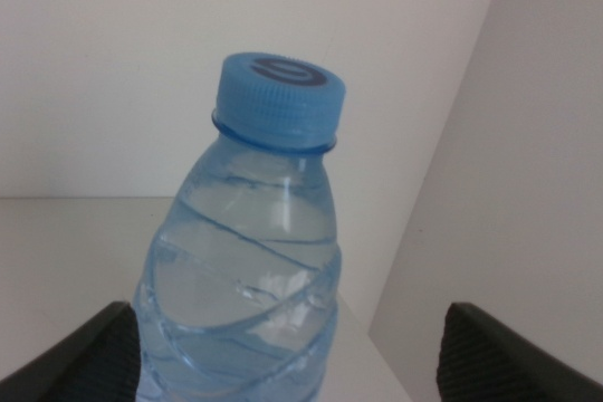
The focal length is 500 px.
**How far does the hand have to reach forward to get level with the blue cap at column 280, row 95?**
About 25.1 cm.

